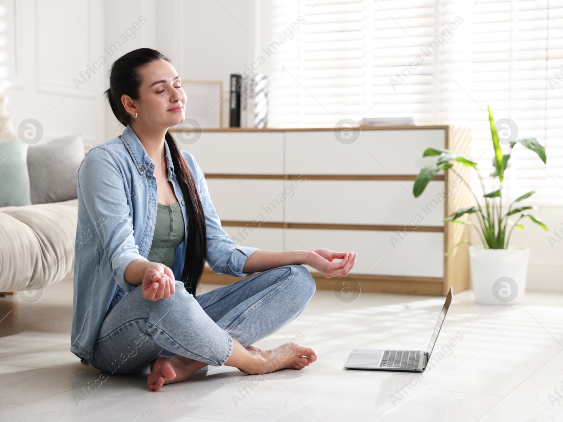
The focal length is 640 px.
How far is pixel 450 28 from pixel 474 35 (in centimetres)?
13

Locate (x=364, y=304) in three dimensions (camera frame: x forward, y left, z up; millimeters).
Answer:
(2811, -365, -408)

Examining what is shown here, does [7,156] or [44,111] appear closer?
[7,156]

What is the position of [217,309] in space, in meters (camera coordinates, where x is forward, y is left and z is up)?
(1.70, 0.17, -0.26)

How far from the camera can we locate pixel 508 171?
334cm

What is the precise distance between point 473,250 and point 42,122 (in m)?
2.30

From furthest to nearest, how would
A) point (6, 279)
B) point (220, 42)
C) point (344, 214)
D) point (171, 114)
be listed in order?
point (220, 42)
point (344, 214)
point (6, 279)
point (171, 114)

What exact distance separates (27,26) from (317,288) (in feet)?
6.58

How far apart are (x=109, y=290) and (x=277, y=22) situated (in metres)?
2.59

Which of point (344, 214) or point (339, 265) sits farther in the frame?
point (344, 214)

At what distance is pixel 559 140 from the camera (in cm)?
324

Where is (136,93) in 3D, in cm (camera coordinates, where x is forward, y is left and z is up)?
(161, 36, 30)

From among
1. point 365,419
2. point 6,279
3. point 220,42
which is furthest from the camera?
point 220,42

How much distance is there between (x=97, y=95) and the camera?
153 inches

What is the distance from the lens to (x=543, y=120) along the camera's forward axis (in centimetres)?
325

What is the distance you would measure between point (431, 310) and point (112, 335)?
1565 millimetres

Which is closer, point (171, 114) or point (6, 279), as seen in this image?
point (171, 114)

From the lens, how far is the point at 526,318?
251 centimetres

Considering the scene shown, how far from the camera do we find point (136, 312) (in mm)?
1434

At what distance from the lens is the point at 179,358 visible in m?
1.59

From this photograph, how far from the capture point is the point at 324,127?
3.20 metres

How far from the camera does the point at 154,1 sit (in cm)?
393

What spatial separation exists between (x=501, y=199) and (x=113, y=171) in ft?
6.12
